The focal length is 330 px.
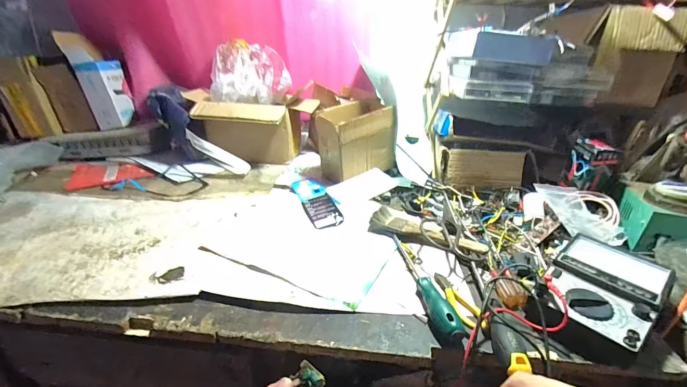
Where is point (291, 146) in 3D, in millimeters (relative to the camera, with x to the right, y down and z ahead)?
(-127, -116, 817)

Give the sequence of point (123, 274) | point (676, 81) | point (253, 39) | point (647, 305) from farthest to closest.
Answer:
point (253, 39) > point (676, 81) > point (123, 274) > point (647, 305)

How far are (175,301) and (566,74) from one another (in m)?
0.695

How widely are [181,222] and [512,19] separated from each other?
0.875 metres

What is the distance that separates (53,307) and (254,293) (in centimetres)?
25.4

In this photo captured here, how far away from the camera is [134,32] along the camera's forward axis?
0.871 meters

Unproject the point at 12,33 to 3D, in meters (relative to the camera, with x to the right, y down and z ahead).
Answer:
(-0.845, -0.409, 0.847)

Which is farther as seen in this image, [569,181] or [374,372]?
[569,181]

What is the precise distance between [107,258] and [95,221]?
142 millimetres

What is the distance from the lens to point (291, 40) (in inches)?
33.14

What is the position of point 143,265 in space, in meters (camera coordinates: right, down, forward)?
(-0.300, 0.108, 0.497)

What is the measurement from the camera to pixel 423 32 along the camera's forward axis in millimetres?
849

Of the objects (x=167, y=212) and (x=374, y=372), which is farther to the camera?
(x=167, y=212)

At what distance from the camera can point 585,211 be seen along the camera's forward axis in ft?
1.821

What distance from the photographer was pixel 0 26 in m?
0.816

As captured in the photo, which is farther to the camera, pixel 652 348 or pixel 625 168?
pixel 625 168

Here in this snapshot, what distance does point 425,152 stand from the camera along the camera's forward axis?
90.1 centimetres

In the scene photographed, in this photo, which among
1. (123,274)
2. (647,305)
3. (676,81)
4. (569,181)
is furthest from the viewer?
(676,81)

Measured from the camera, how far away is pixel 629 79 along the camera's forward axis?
1.888 ft

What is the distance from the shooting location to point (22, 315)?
1.394 feet

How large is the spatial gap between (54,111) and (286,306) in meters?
0.905

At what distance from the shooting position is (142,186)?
711mm

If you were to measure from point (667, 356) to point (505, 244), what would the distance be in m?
0.219
